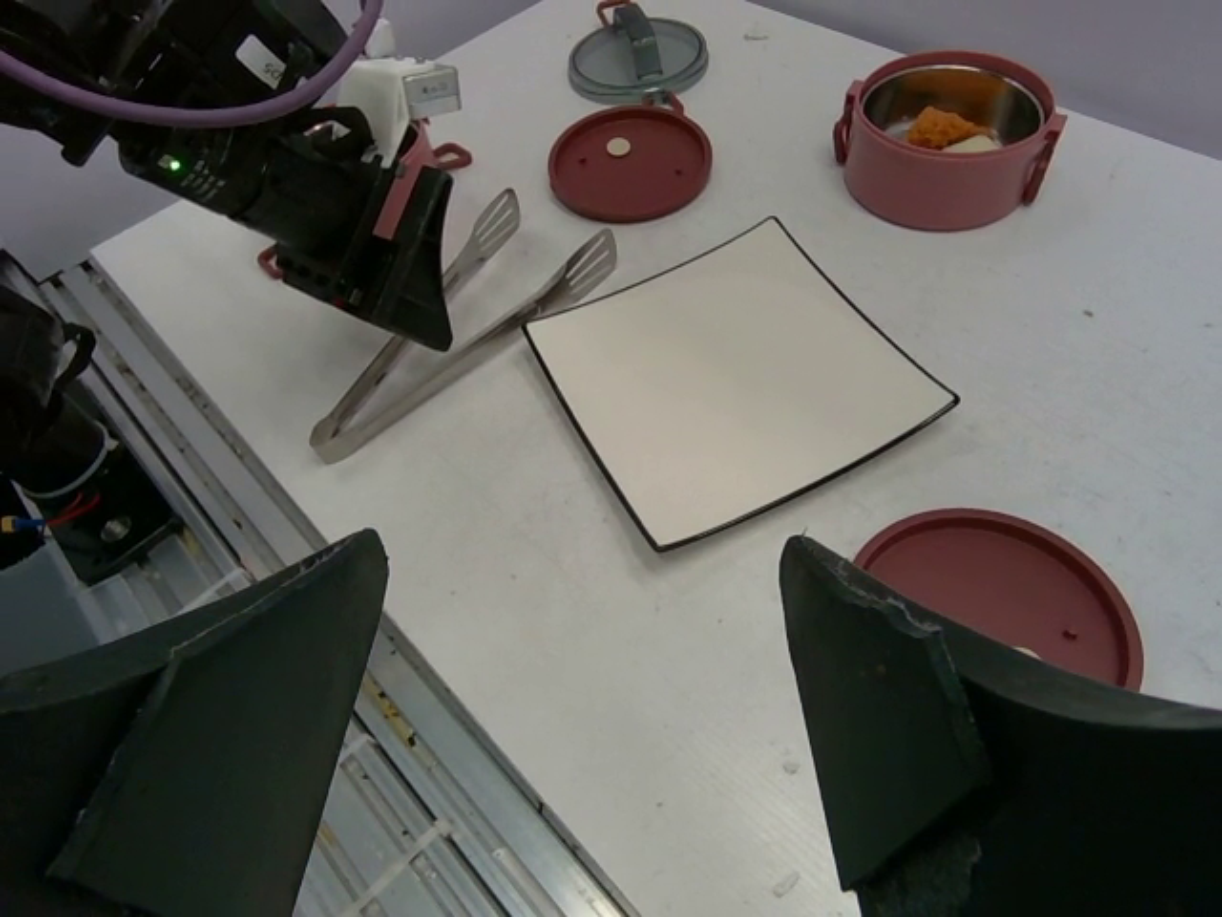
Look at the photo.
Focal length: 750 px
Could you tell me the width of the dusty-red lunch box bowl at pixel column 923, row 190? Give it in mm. 164
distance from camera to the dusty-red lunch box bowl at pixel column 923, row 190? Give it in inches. 21.9
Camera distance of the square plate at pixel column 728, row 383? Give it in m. 0.502
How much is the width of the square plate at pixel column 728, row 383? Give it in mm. 214
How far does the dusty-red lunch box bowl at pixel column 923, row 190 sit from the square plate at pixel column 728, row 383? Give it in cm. 22.3
